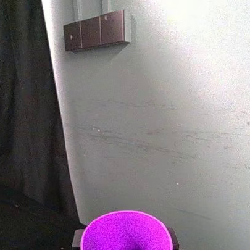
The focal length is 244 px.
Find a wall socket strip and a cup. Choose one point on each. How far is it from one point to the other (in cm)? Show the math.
Wall socket strip: pixel (99, 30), depth ≈ 77.4 cm
Cup: pixel (126, 247), depth ≈ 15.7 cm
Difference across the image ≈ 44.4 cm
Depth difference = 77.4 − 15.7 = 61.7 cm
Distance = √(difference across the image² + depth difference²) = √(44.4² + 61.7²) = 76.0 cm
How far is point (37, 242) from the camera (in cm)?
57.2
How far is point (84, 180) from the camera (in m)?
1.041
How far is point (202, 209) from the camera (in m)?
0.731
